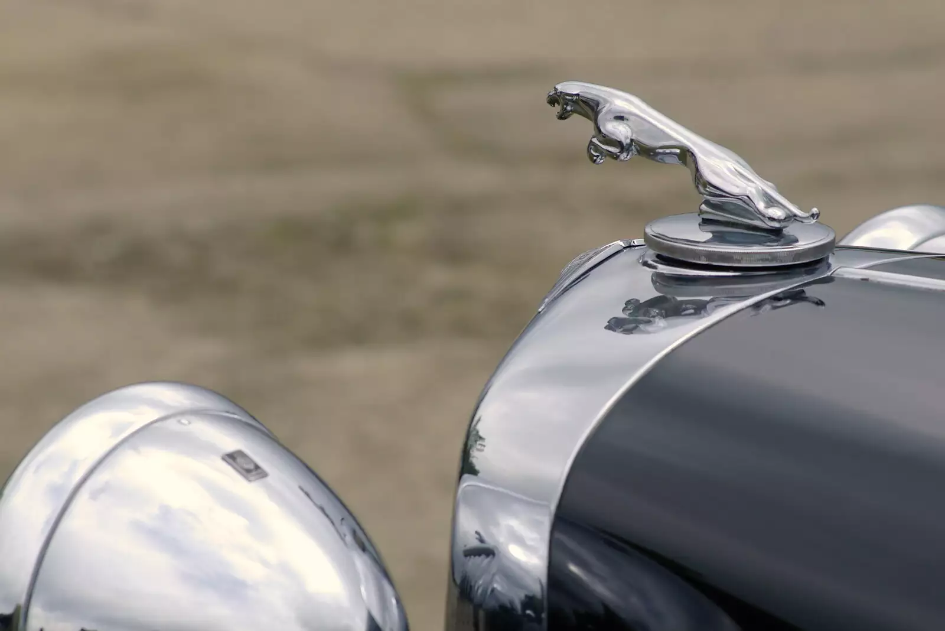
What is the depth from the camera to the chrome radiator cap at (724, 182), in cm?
236.7
